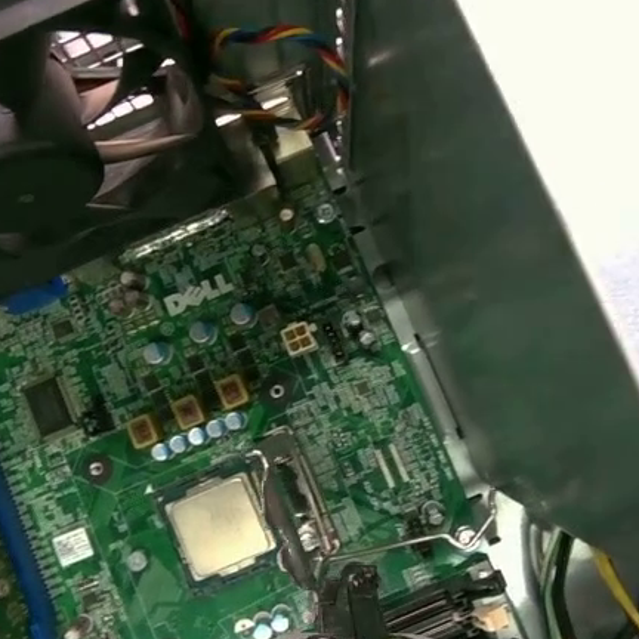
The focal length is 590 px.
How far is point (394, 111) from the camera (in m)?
0.135
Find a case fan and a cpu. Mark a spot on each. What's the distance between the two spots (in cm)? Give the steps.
Case fan: at (3, 173), depth ~ 11.9 cm
Cpu: at (221, 530), depth ~ 21.3 cm
Gap in the image plane ~ 10.5 cm
Depth gap = 21.3 - 11.9 = 9.4 cm
Distance = sqrt(gap in the image plane**2 + depth gap**2) = sqrt(10.5**2 + 9.4**2) = 14.1 cm
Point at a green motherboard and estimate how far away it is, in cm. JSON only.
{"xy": [327, 397], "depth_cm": 22.2}
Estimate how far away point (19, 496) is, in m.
0.224
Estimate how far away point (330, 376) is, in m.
0.223
